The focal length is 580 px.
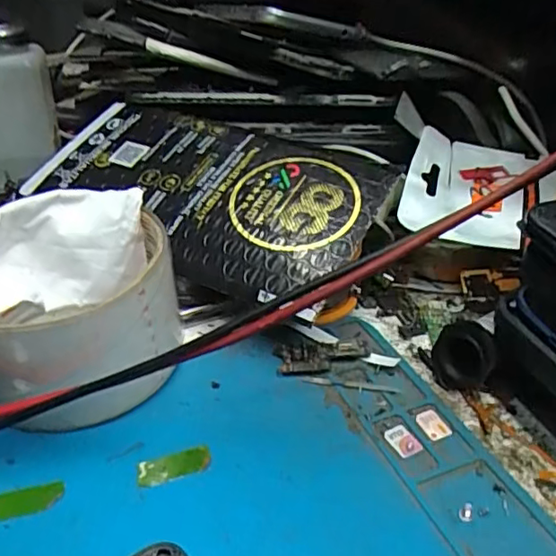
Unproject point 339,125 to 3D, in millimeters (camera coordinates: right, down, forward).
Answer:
(34, -84, 321)

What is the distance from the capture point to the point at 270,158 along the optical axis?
0.902ft

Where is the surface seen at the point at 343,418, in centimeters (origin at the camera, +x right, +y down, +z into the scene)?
(2.4, 5.1, 21.3)

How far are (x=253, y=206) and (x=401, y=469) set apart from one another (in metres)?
0.124

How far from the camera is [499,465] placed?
0.642 feet

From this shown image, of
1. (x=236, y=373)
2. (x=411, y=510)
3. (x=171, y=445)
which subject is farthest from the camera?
(x=236, y=373)

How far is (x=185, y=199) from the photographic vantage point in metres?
0.262

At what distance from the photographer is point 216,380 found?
0.742 feet

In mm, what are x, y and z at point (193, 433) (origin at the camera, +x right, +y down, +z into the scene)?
(-30, 55, 206)

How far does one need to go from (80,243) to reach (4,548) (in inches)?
3.99

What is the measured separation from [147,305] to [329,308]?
9.3 cm

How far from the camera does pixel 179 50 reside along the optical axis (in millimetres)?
334

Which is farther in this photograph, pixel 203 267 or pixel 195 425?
pixel 203 267

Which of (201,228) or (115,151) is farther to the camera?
(115,151)

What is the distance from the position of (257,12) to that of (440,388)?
0.798 ft

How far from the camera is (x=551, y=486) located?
0.621 ft

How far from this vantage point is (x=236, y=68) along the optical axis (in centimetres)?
34.1

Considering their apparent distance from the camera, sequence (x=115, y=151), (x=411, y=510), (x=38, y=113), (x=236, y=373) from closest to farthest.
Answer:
(x=411, y=510), (x=236, y=373), (x=115, y=151), (x=38, y=113)

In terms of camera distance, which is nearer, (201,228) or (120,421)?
(120,421)

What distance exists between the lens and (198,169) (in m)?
0.274

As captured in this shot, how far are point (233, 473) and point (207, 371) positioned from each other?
49 millimetres

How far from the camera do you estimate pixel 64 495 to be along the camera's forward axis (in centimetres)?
18.1

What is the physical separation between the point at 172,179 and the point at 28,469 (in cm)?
14.0
